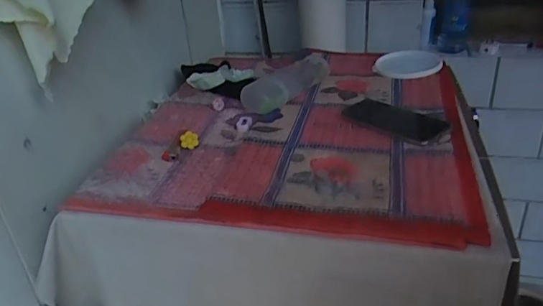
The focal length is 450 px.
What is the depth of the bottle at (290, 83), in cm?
81.5
